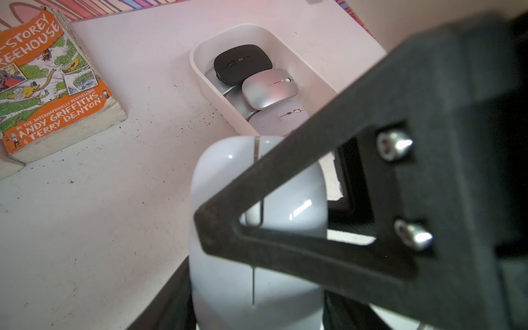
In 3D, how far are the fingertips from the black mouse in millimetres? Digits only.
304
